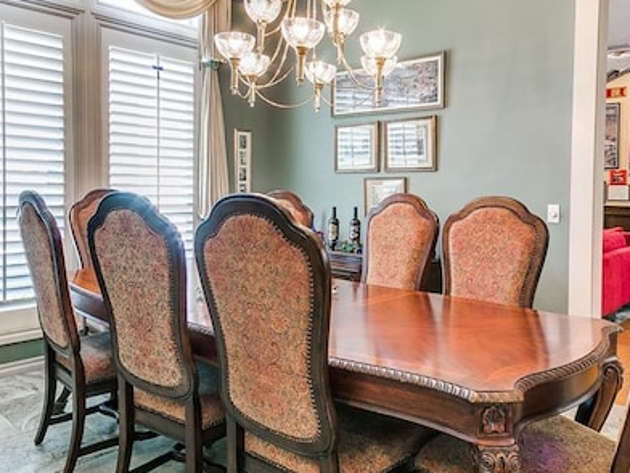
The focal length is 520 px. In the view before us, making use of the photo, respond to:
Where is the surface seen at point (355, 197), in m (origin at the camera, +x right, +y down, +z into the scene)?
(0.34, -0.34, 4.35)

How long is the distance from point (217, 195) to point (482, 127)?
7.14 feet

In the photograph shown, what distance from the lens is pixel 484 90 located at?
352cm

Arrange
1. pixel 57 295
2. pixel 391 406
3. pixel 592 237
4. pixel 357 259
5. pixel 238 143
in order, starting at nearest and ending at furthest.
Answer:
pixel 391 406, pixel 57 295, pixel 592 237, pixel 357 259, pixel 238 143

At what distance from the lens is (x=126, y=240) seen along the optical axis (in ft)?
5.97

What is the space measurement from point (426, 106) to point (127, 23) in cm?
232

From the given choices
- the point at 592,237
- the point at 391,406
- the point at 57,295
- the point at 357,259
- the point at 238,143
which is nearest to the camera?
the point at 391,406

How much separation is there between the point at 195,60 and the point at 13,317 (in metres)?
2.35

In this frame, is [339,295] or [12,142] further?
[12,142]

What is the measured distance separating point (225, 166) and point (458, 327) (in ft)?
10.0

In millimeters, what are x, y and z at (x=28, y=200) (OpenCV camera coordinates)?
(-1204, -157, 2213)

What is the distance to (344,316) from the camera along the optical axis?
198 centimetres

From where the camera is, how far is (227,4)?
4276 mm

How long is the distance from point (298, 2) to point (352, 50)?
868mm

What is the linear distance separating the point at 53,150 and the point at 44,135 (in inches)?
4.4

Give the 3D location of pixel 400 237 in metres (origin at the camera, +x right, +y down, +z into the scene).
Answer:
(0.48, 0.00, 2.89)

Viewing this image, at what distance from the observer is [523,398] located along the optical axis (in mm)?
1246

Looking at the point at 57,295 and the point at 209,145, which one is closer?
the point at 57,295

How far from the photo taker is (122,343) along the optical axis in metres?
2.01

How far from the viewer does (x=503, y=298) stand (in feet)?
7.85

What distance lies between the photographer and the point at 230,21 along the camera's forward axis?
14.4ft

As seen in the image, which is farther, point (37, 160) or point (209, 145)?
point (209, 145)

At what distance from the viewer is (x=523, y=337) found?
5.50 ft
